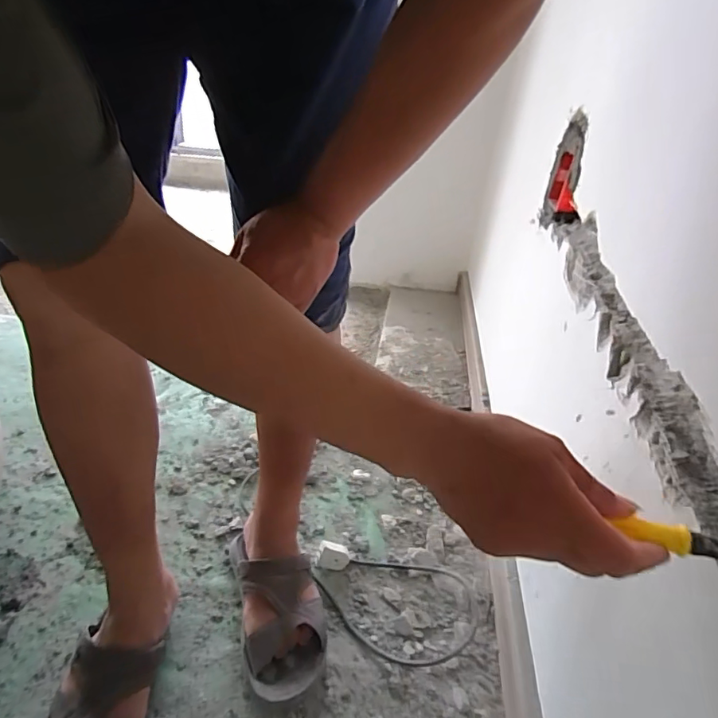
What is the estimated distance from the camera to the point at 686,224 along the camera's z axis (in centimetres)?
47.8

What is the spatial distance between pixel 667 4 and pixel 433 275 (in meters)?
1.249

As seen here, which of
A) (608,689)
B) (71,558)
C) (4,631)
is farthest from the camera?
(71,558)

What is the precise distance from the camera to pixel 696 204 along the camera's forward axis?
471 millimetres

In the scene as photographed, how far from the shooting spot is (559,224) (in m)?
0.816

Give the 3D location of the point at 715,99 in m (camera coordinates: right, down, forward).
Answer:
(0.288, -0.212, 0.464)

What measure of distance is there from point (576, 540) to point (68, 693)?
0.564 m

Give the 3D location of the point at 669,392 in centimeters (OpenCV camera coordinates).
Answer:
(25.8, 3.0, 45.6)

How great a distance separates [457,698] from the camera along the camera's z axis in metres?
0.588

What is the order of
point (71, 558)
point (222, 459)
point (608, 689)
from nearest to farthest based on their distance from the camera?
point (608, 689), point (71, 558), point (222, 459)

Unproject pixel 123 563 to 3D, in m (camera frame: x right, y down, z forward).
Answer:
(-0.271, 0.234, 0.523)

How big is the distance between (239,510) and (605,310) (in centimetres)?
60.7

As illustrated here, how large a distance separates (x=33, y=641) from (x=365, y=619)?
438 millimetres

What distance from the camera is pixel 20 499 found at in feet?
2.663

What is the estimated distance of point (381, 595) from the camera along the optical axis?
70.3 cm

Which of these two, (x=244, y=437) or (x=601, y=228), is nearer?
(x=601, y=228)

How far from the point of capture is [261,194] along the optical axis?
0.464m

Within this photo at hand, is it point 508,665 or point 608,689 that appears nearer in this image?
point 608,689

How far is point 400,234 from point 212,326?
51.83 inches

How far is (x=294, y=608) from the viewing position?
60.7cm

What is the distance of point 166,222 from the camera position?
0.943ft

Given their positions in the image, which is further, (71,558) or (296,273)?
(71,558)

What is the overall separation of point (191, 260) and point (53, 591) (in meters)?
0.621
